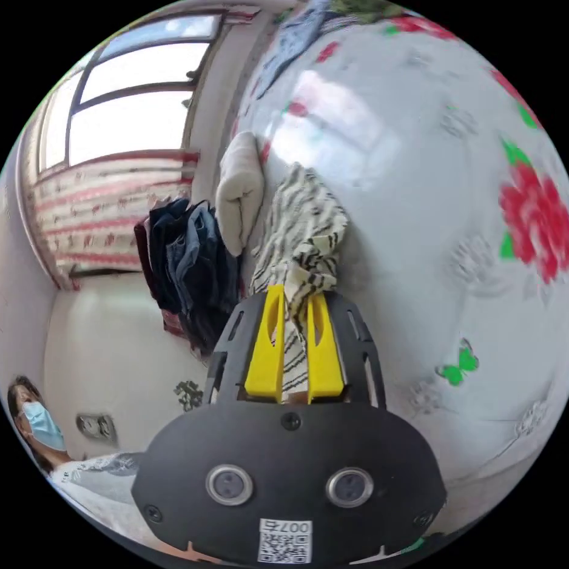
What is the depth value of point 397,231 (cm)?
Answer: It's roughly 14.7 centimeters from the lens.
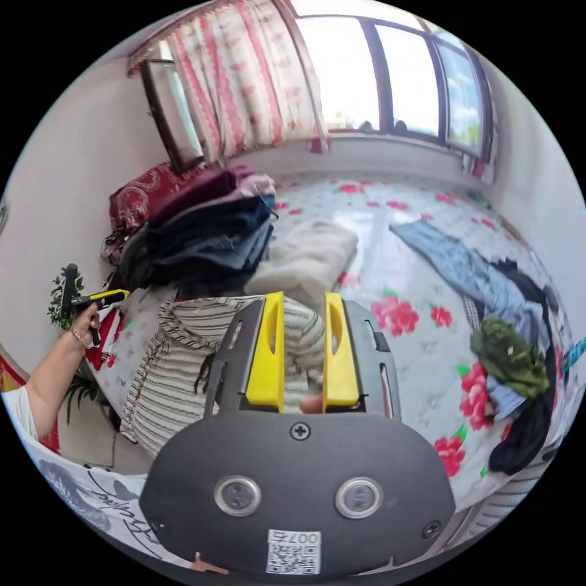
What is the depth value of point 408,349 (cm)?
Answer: It's roughly 41.4 centimeters from the lens.
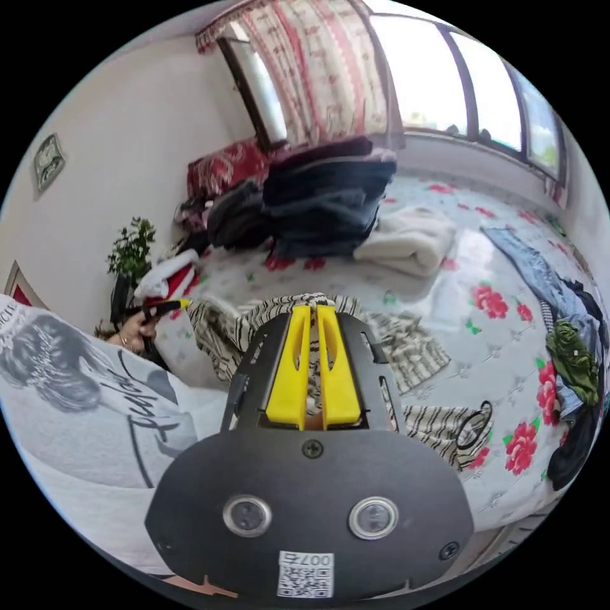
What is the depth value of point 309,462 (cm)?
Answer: It's roughly 4.1 centimeters from the lens.
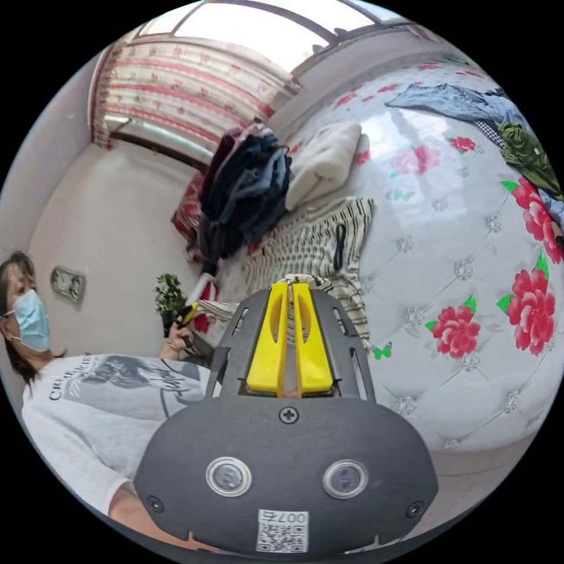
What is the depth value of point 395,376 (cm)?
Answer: It's roughly 22.8 centimeters from the lens.
